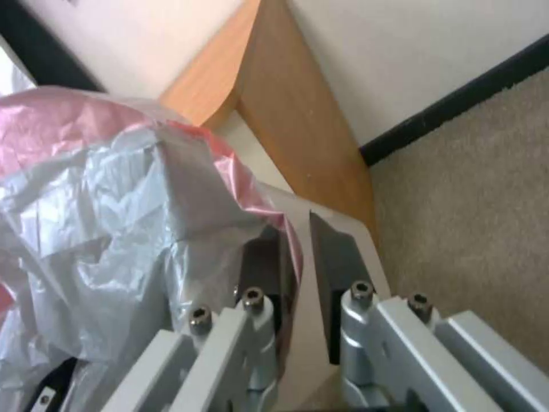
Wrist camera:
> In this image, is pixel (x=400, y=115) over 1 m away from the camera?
No.
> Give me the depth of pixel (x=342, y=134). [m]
0.626 m.
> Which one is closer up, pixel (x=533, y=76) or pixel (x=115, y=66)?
Pixel (x=533, y=76).
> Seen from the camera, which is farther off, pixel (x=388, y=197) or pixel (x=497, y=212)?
Pixel (x=388, y=197).
